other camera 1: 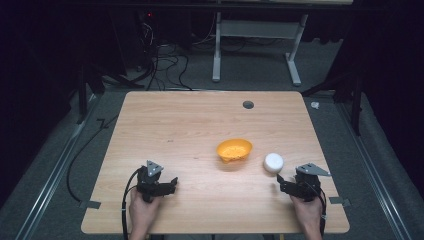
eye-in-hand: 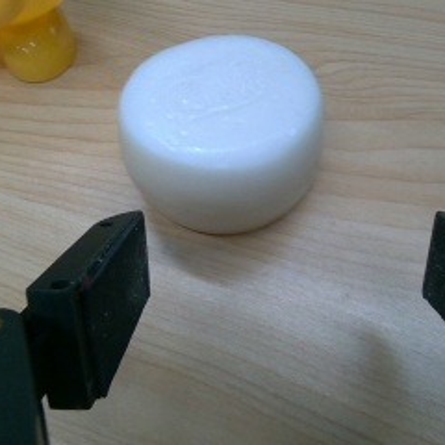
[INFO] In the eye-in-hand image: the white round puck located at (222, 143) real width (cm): 6.0
